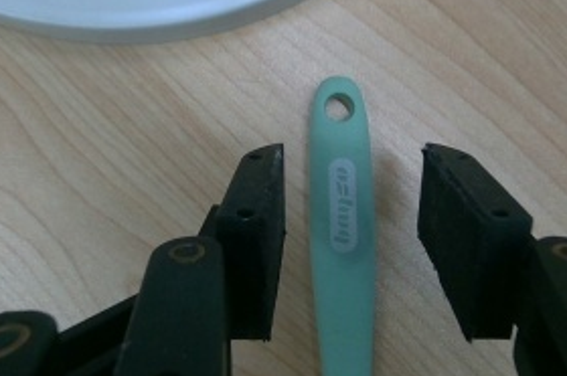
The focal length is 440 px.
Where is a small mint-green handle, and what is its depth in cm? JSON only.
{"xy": [341, 150], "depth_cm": 12.1}
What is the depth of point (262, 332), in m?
0.077
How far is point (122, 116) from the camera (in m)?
0.122
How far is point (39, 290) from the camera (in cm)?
11.8
